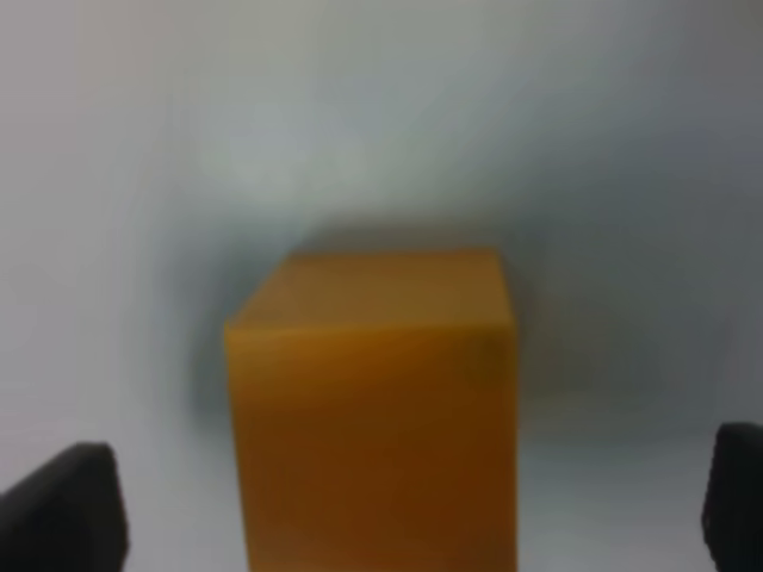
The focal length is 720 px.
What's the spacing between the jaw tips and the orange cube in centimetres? 3
